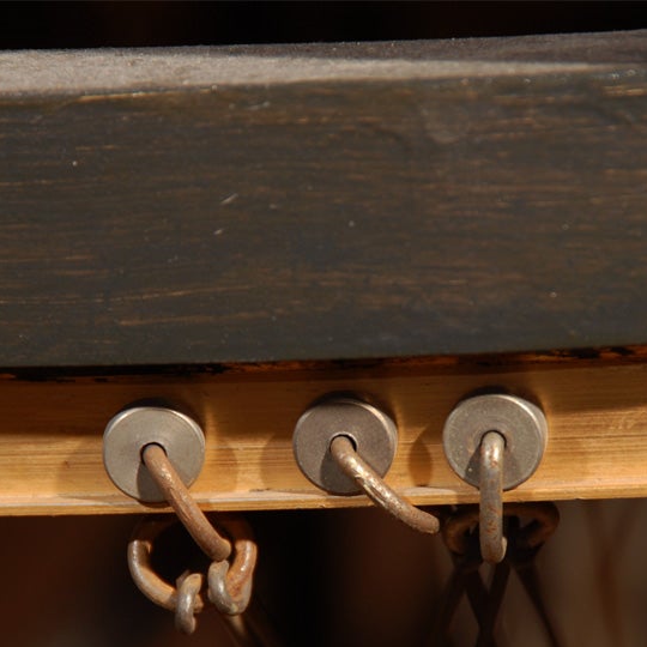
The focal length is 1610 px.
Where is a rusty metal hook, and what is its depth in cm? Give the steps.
Position in the image: (491, 497)
Edge pixels: (490, 431), (493, 562)
Apparent span = sqrt((493 - 490)^2 + (562 - 431)^2) = 131 px
Actual span: about 1.1 cm
Depth = focal length * actual span / apparent span = 1610 * 1.1 / 131 = 13.5 cm
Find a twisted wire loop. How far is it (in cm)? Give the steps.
Position in the image: (191, 584)
Edge pixels: (127, 564), (252, 581)
Apparent span = sqrt((252 - 127)^2 + (581 - 564)^2) = 126 px
Actual span: about 1.2 cm
Depth = focal length * actual span / apparent span = 1610 * 1.2 / 126 = 15.3 cm
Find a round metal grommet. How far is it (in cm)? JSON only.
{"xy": [508, 425], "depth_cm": 14.4}
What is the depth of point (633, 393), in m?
0.146
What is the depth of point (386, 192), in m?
0.134
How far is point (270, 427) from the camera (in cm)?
15.0
